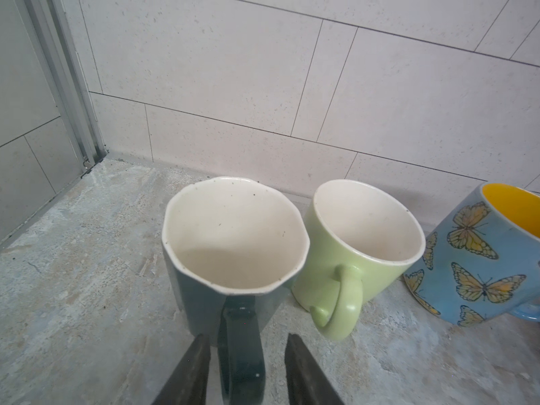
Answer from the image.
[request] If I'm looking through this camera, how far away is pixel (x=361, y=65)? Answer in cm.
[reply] 27.8 cm
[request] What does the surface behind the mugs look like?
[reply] Pale tiles with thin dark lines
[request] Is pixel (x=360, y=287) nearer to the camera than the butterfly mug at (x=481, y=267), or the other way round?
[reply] pixel (x=360, y=287)
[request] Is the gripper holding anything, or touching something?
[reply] The gripper's dark fingers are on either side of the dark green mug's handle, but they don't clearly appear to be gripping it.
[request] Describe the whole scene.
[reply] Three mugs stand in a row on a mottled grey and beige surface in front of a pale tiled wall. From left to right they are dark green with a white inside, light green with a white inside, and blue with butterflies and a yellow inside. Two dark gripper fingertips show at the bottom of the view, and there is a metal-coloured strip in the corner on the left.
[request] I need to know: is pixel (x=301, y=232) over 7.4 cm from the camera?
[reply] yes
